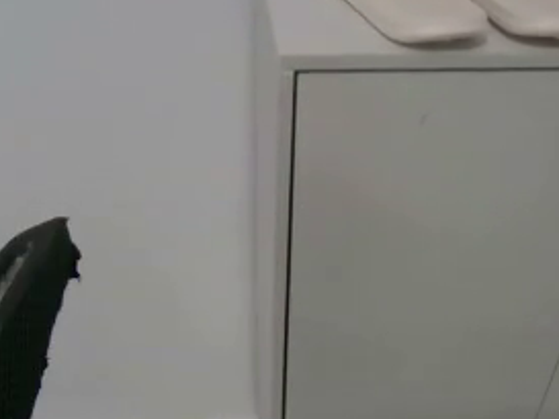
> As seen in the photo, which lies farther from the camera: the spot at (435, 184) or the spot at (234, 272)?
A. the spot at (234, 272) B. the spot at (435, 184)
A
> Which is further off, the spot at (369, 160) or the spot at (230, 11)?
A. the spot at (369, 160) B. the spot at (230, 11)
B
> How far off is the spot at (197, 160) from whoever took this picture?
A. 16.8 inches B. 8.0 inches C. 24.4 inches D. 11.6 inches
C
